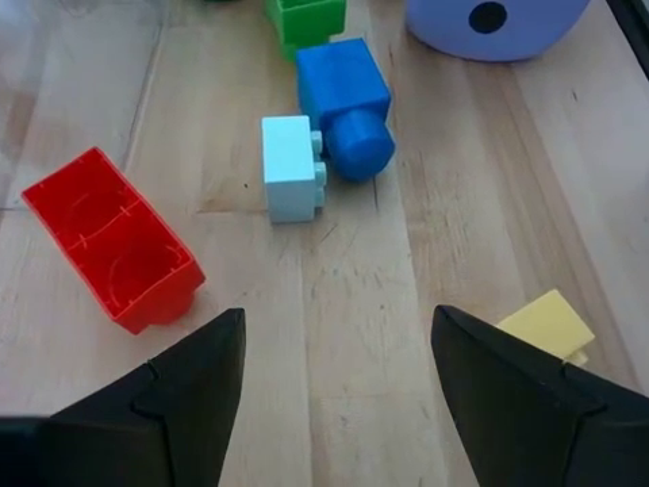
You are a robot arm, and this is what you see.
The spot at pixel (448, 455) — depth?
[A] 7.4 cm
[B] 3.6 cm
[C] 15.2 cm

C

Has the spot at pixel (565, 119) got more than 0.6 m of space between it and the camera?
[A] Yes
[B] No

B

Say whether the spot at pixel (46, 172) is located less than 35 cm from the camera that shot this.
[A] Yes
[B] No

A

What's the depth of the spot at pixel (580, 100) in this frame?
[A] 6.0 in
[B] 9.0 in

B

